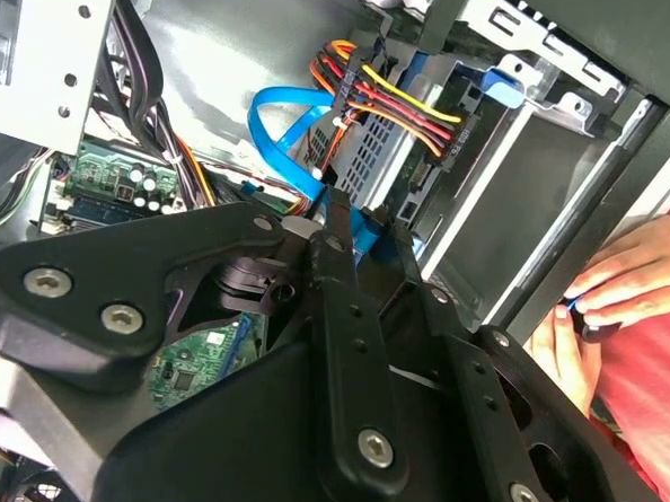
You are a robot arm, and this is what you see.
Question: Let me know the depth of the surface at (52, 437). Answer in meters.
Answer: 0.064 m.

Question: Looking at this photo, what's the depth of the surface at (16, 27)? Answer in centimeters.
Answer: 12.4 cm.

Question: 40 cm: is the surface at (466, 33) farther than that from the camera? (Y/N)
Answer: N.

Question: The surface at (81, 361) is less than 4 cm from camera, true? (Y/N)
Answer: N.

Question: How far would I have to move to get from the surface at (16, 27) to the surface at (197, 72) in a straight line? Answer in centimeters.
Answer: 17.5 cm.

